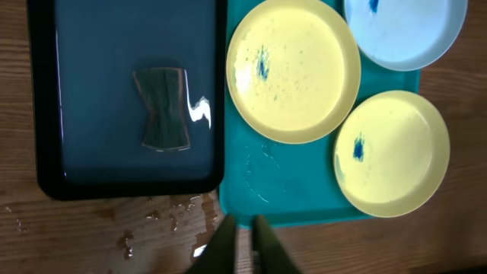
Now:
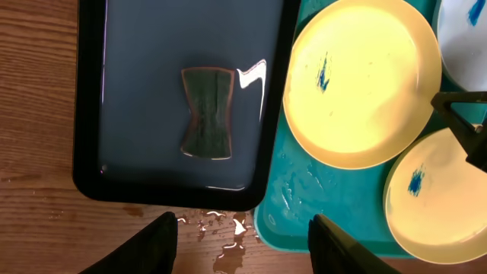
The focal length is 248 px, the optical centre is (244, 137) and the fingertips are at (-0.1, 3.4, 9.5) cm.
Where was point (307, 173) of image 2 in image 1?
[263, 154]
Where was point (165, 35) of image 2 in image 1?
[114, 44]
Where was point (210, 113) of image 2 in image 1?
[164, 107]
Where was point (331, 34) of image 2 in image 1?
[263, 30]
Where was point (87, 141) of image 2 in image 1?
[49, 148]
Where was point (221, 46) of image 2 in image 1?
[166, 49]
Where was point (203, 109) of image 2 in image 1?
[157, 104]
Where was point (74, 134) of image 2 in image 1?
[36, 144]
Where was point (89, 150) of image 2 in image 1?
[52, 156]
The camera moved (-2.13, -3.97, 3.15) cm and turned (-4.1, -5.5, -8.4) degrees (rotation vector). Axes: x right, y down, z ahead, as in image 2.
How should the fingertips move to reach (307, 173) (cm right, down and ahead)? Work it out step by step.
In image 1: (263, 154)
Lens distortion: small
With the camera's turn undone = (263, 154) rotated by (4.1, 5.5, 8.4) degrees = (286, 141)
Parallax in y = 141 - 173 = -32 px
Pixels from centre = 141 - 137 = 4 px
Depth = (focal length * move down - pixels from centre * move ahead) / parallax = (248 * (-3.97) - 4 * 3.15) / (-32) = (-984.56 - 12.6) / (-32) = -997.16 / (-32) = 31.2 cm
Right of the camera = (x - centre x) * depth / focal length = (307 - 244) * 31.2 / 248 = 7.9 cm
Down from the camera = (y - centre y) * depth / focal length = (173 - 137) * 31.2 / 248 = 4.5 cm
From the fingertips = (right, down, depth) - fingertips = (7.9, 4.5, 31.2) - (-0.1, 3.4, 9.5) = (8.0, 1.1, 21.7) cm
Would the fingertips close on that exact spot? no
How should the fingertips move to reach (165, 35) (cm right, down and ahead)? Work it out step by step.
In image 1: (114, 44)
Lens distortion: small
With the camera's turn undone = (114, 44) rotated by (4.1, 5.5, 8.4) degrees = (155, 11)
Parallax in y = 11 - 35 = -24 px
Pixels from centre = 11 - 137 = -126 px
Depth = (focal length * move down - pixels from centre * move ahead) / parallax = (248 * (-3.97) - (-126) * 3.15) / (-24) = (-984.56 - (-396.9)) / (-24) = -587.66 / (-24) = 24.5 cm
Right of the camera ≈ -7.9 cm
Down from the camera ≈ -10.2 cm
From the fingertips = (right, down, depth) - fingertips = (-7.9, -10.2, 24.5) - (-0.1, 3.4, 9.5) = (-7.8, -13.6, 15.0) cm
Would the fingertips close on that exact spot? no
